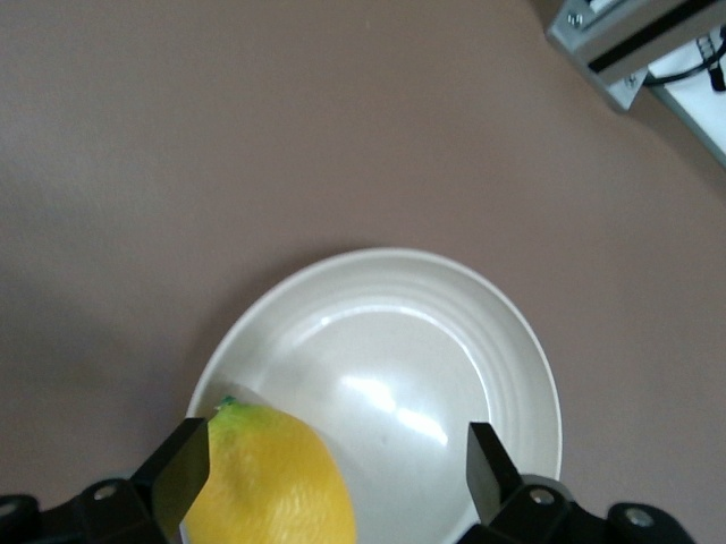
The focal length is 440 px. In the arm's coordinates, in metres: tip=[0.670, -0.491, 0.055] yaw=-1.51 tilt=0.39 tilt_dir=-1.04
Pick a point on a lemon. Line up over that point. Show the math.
Lemon: pixel (267, 477)
Spot straight below the gripper: (309, 415)
Error right in the picture ~ -0.026 m
Error up in the picture ~ -0.009 m
Picture right, in the arm's axes = (cos(yaw), sin(yaw)) = (cos(-1.51), sin(-1.51)) = (0.061, -0.998)
Picture up, in the arm's axes = (-sin(yaw), cos(yaw)) = (0.998, 0.061)
Move = error right * picture right + error up * picture up = -0.026 * (0.061, -0.998) + (-0.009) * (0.998, 0.061) = (-0.011, 0.025) m
New position = tip + move = (0.670, -0.491) + (-0.011, 0.025) = (0.659, -0.466) m
Length of the move = sqrt((-0.011)**2 + 0.025**2) = 0.027 m
Lined up before moving (within 0.02 m)? 0.027 >= 0.02, so no
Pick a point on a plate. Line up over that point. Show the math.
Plate: pixel (397, 329)
Spot straight below the gripper: (309, 415)
Error right in the picture ~ 0.049 m
Error up in the picture ~ 0.040 m
Picture right, in the arm's axes = (cos(yaw), sin(yaw)) = (cos(-1.51), sin(-1.51)) = (0.061, -0.998)
Picture up, in the arm's axes = (-sin(yaw), cos(yaw)) = (0.998, 0.061)
Move = error right * picture right + error up * picture up = 0.049 * (0.061, -0.998) + 0.040 * (0.998, 0.061) = (0.043, -0.046) m
New position = tip + move = (0.670, -0.491) + (0.043, -0.046) = (0.713, -0.537) m
Length of the move = sqrt(0.043**2 + (-0.046)**2) = 0.063 m
Lined up before moving (within 0.02 m)? 0.063 >= 0.02, so no
